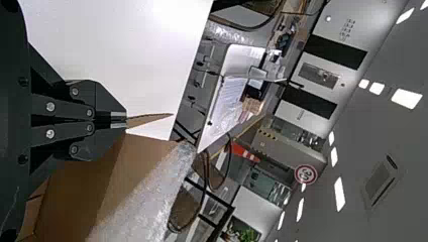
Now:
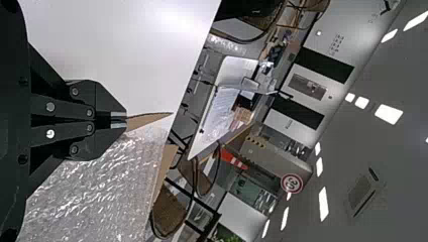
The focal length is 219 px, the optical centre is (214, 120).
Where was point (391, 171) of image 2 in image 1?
[411, 158]
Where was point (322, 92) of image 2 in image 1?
[334, 80]
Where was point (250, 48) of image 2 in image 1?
[257, 37]
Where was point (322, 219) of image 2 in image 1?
[339, 209]
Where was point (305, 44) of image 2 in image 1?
[314, 31]
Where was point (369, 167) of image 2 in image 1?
[387, 155]
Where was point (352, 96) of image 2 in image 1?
[366, 82]
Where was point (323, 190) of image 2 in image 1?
[339, 180]
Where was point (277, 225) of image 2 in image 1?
[292, 216]
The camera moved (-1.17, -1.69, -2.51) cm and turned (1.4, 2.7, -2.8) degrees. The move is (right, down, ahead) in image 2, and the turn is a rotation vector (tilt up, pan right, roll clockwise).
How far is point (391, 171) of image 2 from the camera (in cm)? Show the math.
Same point in image 1: (411, 158)
Lens distortion: small
Without the rotation = (411, 158) rotated by (-1.4, -2.7, 2.8) degrees = (392, 171)
Shift in x = 392 - 391 = 1 px, too small to triangulate
Depth by eye: about 318.0 cm
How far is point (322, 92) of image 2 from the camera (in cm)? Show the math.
Same point in image 1: (334, 80)
Lens distortion: small
Without the rotation = (334, 80) rotated by (-1.4, -2.7, 2.8) degrees = (322, 92)
Shift in x = 322 - 322 = 0 px, too small to triangulate
Depth by eye: about 906.2 cm
